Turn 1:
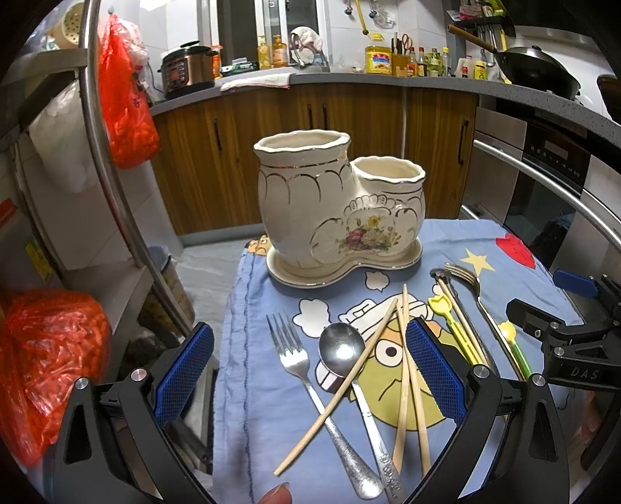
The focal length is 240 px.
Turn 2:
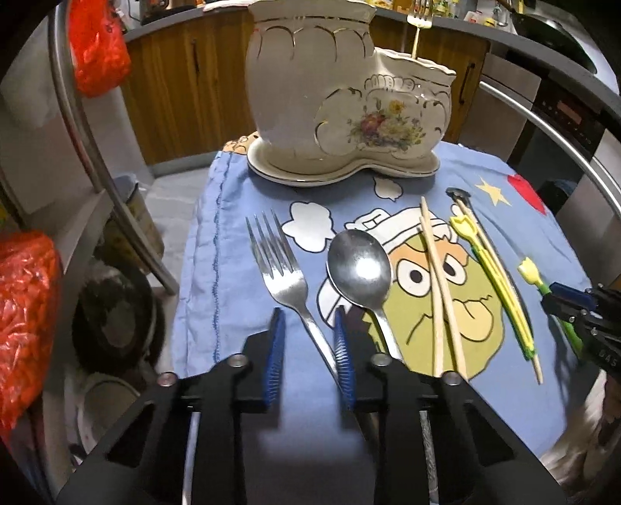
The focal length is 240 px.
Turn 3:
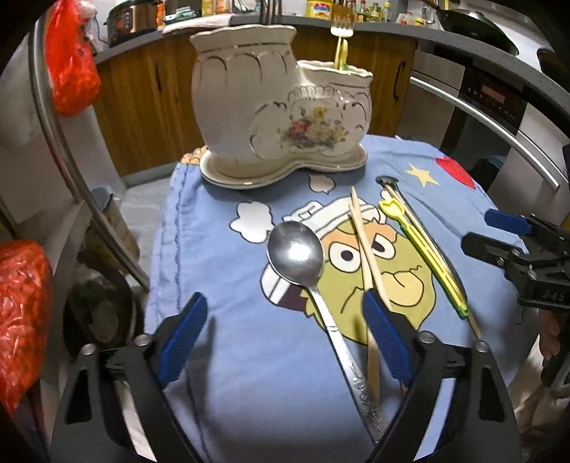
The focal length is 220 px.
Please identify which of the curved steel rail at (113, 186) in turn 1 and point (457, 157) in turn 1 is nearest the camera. The curved steel rail at (113, 186) in turn 1 is closer.
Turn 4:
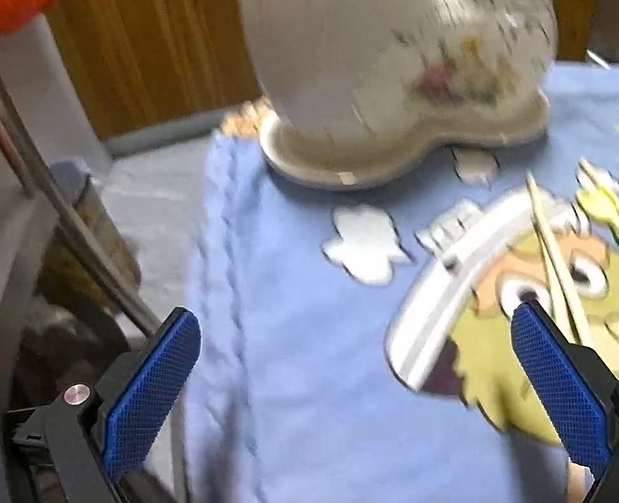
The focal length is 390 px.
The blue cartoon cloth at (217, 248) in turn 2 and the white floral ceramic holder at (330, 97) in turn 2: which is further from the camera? Farther: the blue cartoon cloth
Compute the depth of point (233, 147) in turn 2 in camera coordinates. Roughly 22.8 cm from the viewpoint.
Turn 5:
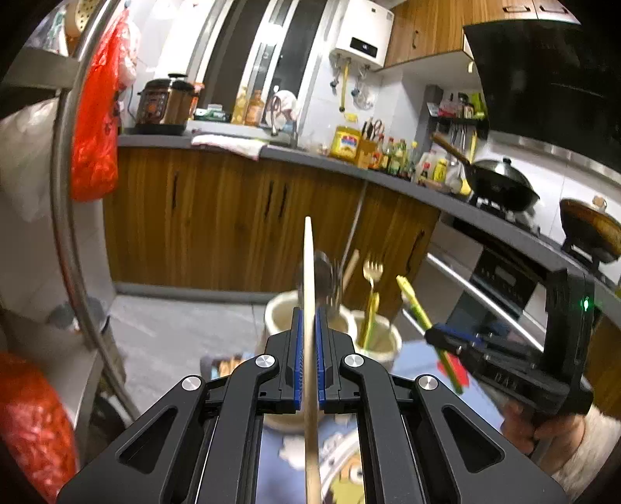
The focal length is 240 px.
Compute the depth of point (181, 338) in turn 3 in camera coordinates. I'd estimate 7.7 cm.
